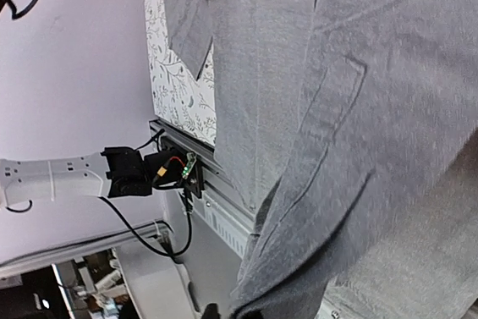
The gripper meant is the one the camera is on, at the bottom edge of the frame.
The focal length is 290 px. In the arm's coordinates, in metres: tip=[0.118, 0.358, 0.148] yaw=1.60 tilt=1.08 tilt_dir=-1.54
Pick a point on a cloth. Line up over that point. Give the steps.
Cloth: pixel (409, 290)
Spot straight below the gripper: (419, 203)
Gap right in the image ≈ 0.018 m (measured parallel to the ground, though from here the point appears left of the landing spot)
Gap up in the image ≈ -0.063 m
Image right, in the arm's axes = (cos(yaw), sin(yaw)) = (cos(1.60), sin(1.60)) = (-0.029, 1.000)
Image up, in the arm's axes = (-sin(yaw), cos(yaw)) = (-1.000, -0.029)
Move = gap right * image right + gap up * image up = 0.018 * (-0.029, 1.000) + (-0.063) * (-1.000, -0.029) = (0.062, 0.020) m
New position = tip + move = (0.118, 0.358) + (0.062, 0.020) = (0.180, 0.378) m
Distance to move = sqrt(0.062^2 + 0.020^2) = 0.065 m
Lined up to begin with (within 0.02 m)? 0.065 >= 0.02, so no
